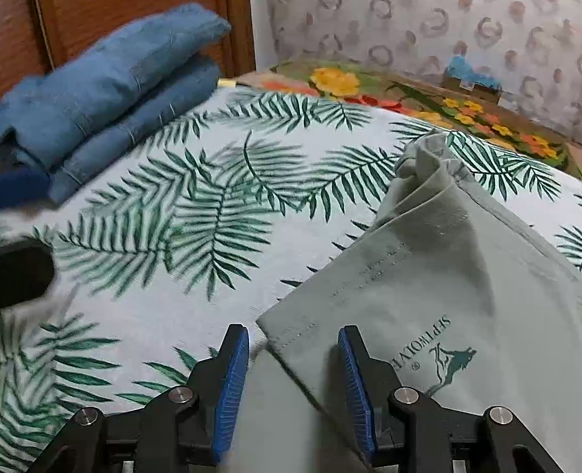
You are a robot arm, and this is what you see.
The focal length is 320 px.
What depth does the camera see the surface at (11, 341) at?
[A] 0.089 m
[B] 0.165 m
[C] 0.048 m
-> B
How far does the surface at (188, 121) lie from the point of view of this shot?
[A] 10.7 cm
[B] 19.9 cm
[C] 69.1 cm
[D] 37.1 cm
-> D
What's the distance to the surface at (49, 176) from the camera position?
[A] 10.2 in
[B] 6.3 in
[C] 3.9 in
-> A
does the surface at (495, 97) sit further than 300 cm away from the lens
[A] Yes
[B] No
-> B
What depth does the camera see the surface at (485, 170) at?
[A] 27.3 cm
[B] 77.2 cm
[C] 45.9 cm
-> A
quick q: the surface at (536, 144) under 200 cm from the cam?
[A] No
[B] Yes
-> B
